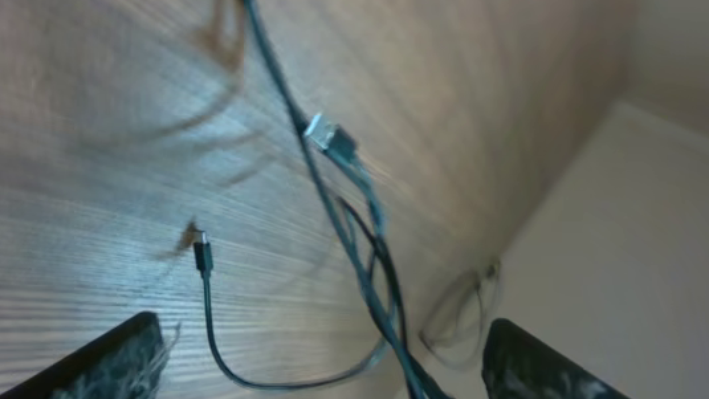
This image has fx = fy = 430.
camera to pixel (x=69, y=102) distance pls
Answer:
Approximately 15.2 centimetres.
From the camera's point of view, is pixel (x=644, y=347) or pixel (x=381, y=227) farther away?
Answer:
Pixel (x=644, y=347).
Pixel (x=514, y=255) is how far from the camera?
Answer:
Approximately 88.1 centimetres.
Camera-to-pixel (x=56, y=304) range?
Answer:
Approximately 19.5 centimetres.
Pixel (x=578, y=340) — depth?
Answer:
Approximately 80.5 centimetres.
